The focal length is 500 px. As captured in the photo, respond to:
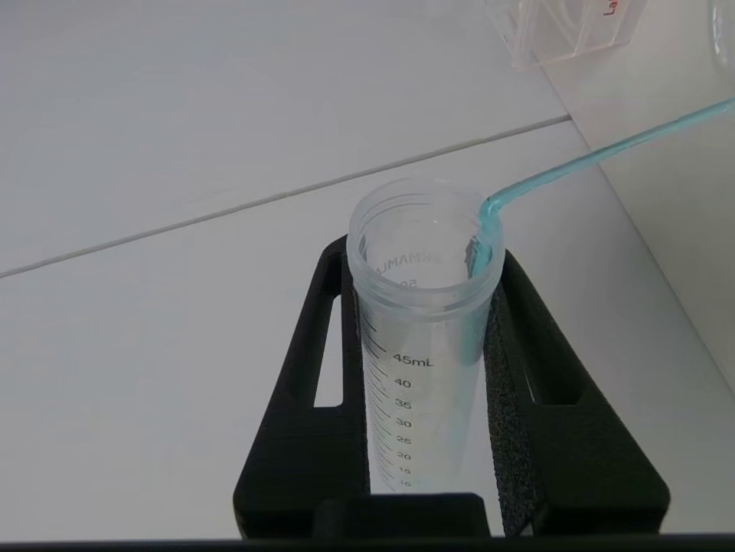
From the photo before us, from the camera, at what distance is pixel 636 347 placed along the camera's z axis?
32.4cm

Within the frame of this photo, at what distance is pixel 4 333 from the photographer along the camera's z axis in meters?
0.374

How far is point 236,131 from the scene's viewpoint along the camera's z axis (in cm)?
43.9

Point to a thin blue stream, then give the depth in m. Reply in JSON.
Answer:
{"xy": [661, 130], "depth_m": 0.314}

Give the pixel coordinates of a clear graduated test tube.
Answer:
(423, 338)

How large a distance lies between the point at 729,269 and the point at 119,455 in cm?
41.0

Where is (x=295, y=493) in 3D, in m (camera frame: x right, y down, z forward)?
(-0.010, 0.029, 0.067)

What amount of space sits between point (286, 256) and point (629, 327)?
0.251m

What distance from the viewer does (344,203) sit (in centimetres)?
39.9

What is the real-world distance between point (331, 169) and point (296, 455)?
36.0 cm

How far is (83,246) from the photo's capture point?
15.76 inches

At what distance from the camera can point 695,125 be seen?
0.286m

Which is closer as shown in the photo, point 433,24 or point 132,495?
point 132,495

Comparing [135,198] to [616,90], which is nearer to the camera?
[616,90]

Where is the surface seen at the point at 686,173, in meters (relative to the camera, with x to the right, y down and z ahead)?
(0.205, -0.066, 0.310)

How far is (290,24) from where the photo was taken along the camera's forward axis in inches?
19.31

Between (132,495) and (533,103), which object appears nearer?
(132,495)

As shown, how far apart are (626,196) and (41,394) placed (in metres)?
0.453

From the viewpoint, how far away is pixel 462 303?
102mm
